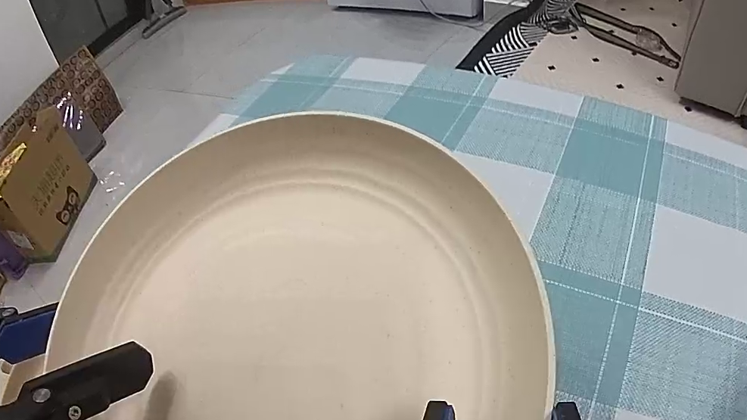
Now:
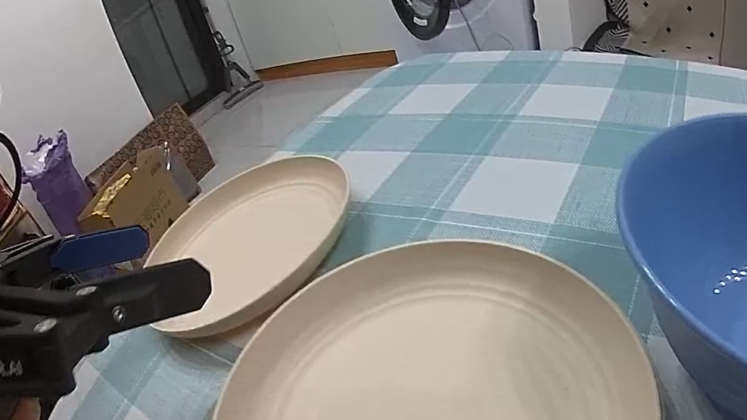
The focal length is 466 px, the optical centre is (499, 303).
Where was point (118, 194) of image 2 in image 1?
[13, 168]
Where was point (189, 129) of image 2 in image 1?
[95, 73]
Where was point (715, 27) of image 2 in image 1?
out of view
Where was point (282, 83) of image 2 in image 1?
[206, 9]
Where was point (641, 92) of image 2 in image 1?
[593, 190]
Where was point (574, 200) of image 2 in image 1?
out of view
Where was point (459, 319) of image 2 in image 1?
out of view
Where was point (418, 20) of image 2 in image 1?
out of view
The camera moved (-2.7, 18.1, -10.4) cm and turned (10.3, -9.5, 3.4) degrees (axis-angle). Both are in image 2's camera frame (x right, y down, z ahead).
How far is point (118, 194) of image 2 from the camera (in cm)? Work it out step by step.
Match in image 1: (13, 168)
Lens distortion: too large to triangulate
Depth by eye ≈ 95.4 cm
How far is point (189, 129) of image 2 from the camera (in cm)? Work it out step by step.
Match in image 1: (95, 73)
Lens distortion: too large to triangulate
Depth by eye ≈ 143.4 cm
